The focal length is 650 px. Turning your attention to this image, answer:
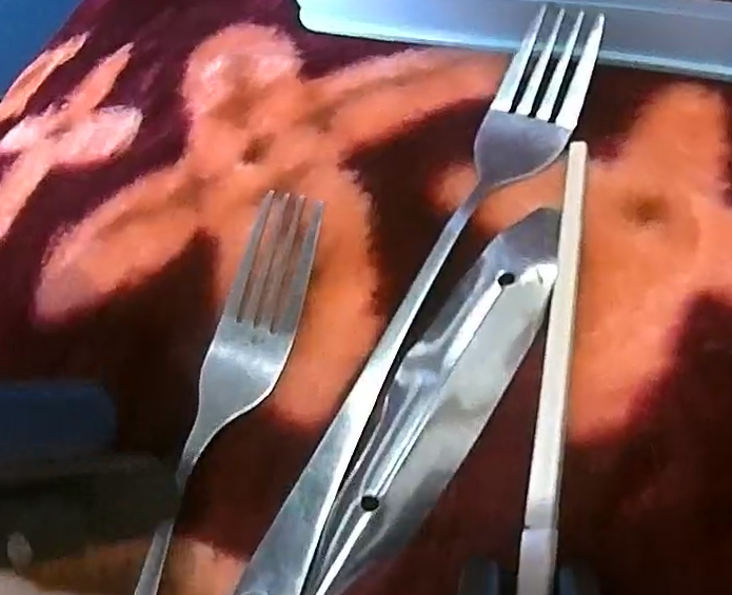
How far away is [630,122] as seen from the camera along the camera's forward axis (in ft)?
0.513

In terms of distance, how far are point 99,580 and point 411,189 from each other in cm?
13.2

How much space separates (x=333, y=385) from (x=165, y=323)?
60mm

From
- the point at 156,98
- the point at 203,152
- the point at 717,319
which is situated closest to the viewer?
the point at 717,319

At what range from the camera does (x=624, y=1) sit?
0.493 ft

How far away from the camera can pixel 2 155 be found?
0.275 m

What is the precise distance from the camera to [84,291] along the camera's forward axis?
20.0cm

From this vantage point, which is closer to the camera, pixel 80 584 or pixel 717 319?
pixel 717 319

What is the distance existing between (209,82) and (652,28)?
0.154 metres

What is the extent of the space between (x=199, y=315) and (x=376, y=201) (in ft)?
0.185

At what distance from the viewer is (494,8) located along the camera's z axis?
6.87 inches

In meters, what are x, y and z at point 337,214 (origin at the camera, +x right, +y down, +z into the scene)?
(-0.008, -0.022, 0.171)

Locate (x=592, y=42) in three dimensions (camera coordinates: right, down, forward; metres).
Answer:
(0.055, -0.070, 0.155)

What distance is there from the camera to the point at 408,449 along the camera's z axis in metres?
0.129

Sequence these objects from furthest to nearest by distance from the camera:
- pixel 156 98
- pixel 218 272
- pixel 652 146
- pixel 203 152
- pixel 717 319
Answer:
1. pixel 156 98
2. pixel 203 152
3. pixel 218 272
4. pixel 652 146
5. pixel 717 319

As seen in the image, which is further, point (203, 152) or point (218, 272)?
point (203, 152)

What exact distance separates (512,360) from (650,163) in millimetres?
63

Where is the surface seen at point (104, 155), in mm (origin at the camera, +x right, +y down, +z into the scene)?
(-103, -57, 233)

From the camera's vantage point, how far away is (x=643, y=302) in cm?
13.0

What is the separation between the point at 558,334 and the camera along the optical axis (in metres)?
0.129

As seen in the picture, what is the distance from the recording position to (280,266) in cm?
16.7

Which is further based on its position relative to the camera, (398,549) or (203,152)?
(203,152)

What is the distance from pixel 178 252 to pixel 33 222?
0.295 feet
